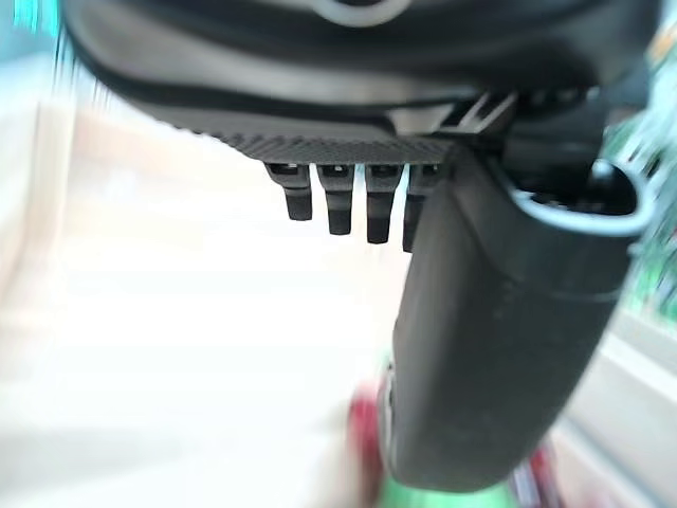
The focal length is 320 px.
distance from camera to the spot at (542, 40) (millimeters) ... 41
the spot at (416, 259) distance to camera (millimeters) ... 70
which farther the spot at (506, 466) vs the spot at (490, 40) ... spot at (506, 466)
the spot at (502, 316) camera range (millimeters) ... 49
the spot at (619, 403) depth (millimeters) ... 200
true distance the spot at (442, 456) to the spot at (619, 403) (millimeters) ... 201
